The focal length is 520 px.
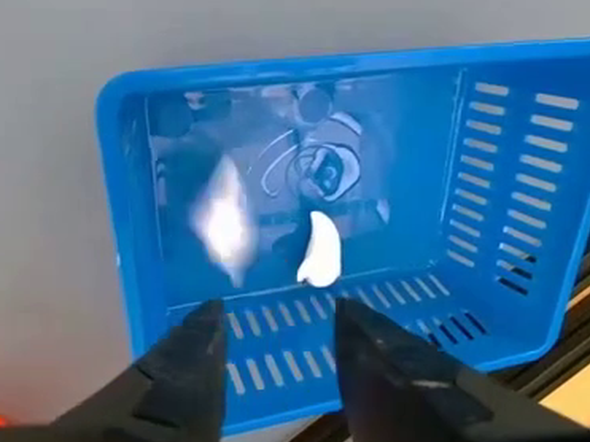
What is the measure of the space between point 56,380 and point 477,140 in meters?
0.189

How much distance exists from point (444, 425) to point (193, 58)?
138 millimetres

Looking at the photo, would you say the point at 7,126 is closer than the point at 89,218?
Yes

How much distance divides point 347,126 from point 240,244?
59mm

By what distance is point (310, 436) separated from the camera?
0.254 metres

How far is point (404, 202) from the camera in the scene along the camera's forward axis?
0.723ft

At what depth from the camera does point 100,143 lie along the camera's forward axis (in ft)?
0.362

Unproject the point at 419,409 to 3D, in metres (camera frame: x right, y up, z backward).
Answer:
(0.016, -0.025, -0.070)

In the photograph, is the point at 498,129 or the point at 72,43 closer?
the point at 72,43

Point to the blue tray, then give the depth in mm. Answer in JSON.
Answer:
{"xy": [520, 196], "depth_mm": 199}

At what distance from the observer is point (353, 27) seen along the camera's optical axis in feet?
0.604

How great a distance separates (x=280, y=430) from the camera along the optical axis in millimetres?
249

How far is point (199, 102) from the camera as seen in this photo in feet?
0.563

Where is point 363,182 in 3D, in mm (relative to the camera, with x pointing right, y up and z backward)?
(26, 15, -209)

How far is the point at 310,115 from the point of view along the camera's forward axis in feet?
0.621

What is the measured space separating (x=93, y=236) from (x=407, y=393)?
0.443 ft

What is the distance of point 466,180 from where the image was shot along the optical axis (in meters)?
0.218

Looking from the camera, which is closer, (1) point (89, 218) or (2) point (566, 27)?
(1) point (89, 218)
